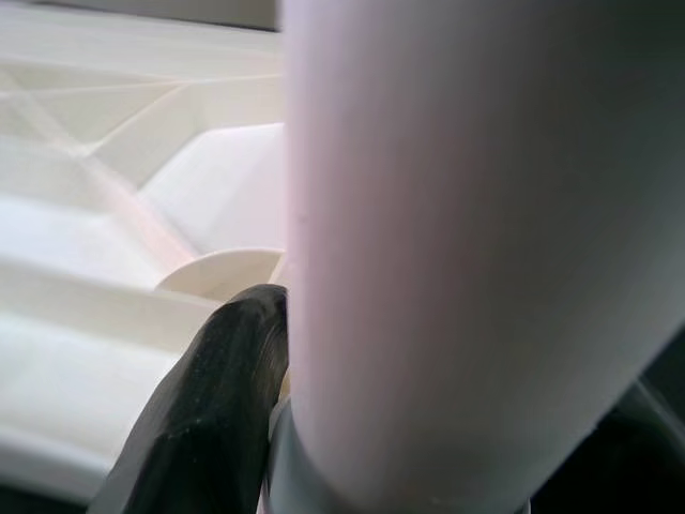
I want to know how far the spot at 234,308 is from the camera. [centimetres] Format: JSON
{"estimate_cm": 7.4}

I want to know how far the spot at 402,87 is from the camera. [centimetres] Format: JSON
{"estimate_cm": 4.4}

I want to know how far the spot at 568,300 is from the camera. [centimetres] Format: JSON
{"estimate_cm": 4.9}

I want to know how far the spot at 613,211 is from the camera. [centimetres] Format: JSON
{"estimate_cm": 4.4}

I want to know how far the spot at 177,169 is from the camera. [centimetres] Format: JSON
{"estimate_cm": 24.2}

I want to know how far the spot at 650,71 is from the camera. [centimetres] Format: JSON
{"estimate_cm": 3.7}

